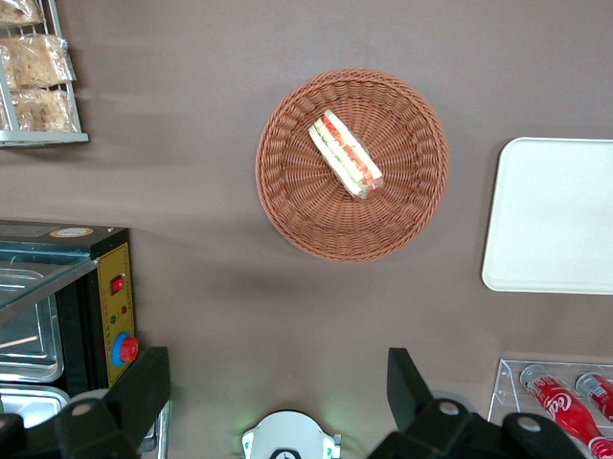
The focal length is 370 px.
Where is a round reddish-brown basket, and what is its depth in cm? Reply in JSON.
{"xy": [307, 205], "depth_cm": 62.4}
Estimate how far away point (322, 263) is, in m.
0.66
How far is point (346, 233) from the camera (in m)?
0.63
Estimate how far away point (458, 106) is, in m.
0.59
